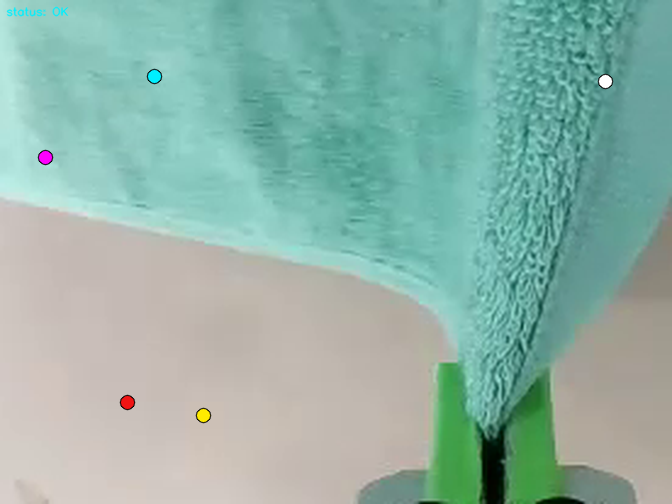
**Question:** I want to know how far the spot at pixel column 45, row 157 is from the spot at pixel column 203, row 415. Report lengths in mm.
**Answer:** The distance is about 108mm.

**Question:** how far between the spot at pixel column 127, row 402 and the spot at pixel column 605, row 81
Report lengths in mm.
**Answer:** Close to 257mm.

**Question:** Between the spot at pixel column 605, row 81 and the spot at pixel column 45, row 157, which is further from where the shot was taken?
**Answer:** The spot at pixel column 45, row 157 is farther.

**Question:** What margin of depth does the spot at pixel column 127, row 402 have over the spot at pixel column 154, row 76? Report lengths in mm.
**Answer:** The gap is 69mm.

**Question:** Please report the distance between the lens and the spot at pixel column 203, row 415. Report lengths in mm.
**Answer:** 322mm.

